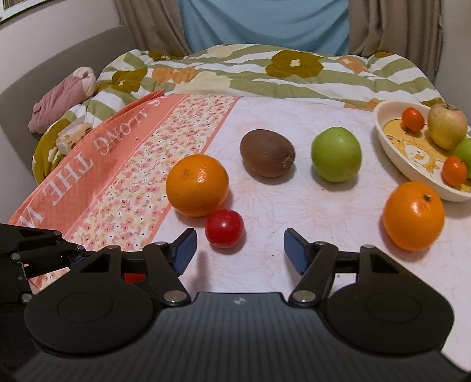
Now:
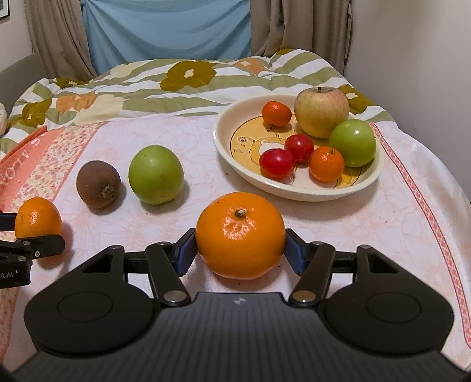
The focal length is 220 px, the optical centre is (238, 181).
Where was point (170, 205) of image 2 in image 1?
[344, 185]
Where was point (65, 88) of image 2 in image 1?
[158, 61]
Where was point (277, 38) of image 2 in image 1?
[375, 40]
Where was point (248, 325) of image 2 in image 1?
on the gripper
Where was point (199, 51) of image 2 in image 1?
[297, 42]
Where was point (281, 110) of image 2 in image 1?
[418, 118]
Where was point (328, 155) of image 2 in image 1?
[459, 163]
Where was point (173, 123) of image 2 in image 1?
[322, 110]
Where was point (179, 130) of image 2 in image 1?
[330, 117]
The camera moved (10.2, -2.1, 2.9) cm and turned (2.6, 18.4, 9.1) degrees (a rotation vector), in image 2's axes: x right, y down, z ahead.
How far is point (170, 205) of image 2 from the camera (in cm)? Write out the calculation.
Match in image 1: (344, 185)
Lens distortion: too large to triangulate
Estimated depth ≈ 20.1 cm
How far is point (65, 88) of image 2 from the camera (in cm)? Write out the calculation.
Match in image 1: (158, 61)
Lens distortion: too large to triangulate
Estimated depth ≈ 91.5 cm
